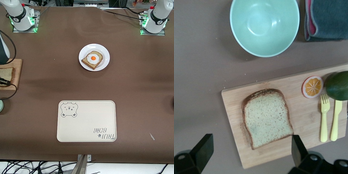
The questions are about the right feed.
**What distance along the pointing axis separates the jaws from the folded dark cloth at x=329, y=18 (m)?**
0.15

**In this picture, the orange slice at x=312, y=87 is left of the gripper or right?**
right

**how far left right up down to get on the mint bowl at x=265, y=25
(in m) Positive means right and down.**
[0.02, -0.17]

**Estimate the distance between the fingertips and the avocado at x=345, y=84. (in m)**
0.24

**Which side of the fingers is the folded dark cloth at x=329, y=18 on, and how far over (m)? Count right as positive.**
0.15

